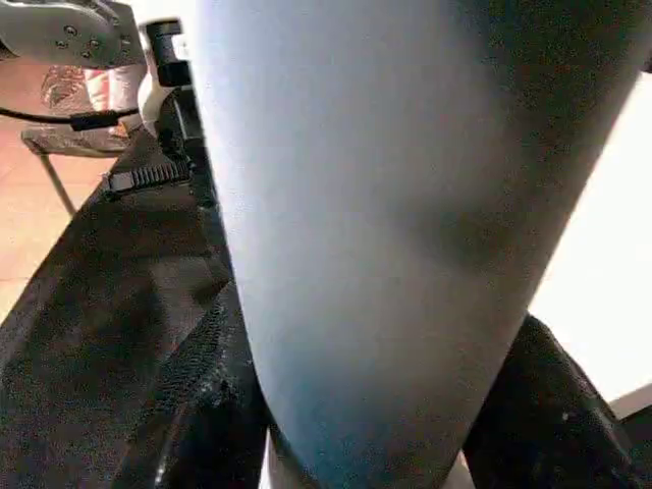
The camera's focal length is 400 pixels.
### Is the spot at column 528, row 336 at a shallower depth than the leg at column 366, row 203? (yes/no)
no

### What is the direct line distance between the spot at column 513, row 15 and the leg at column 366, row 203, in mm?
about 22 millimetres

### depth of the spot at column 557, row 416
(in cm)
about 6.4 centimetres

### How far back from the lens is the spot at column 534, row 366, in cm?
about 7.0 centimetres

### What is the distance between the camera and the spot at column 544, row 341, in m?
about 0.073 metres

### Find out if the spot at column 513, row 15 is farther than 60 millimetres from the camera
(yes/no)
no

